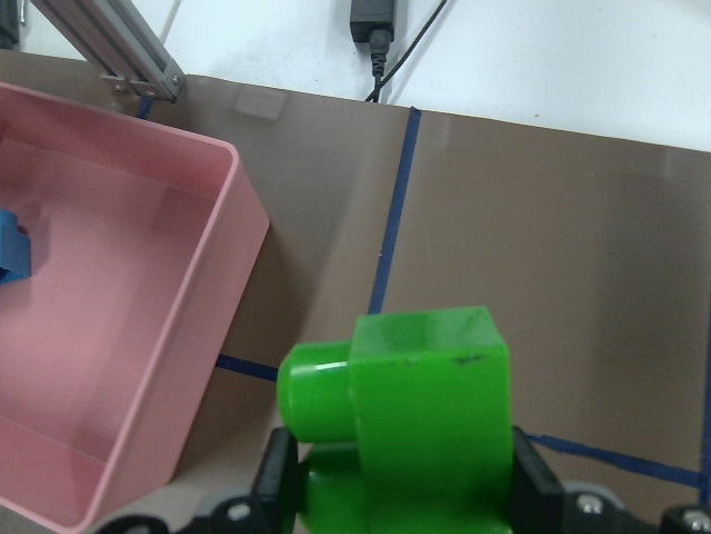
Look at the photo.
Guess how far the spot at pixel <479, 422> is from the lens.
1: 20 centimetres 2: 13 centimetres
2

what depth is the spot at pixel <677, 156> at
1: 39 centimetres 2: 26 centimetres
1

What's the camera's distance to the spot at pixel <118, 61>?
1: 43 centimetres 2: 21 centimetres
1

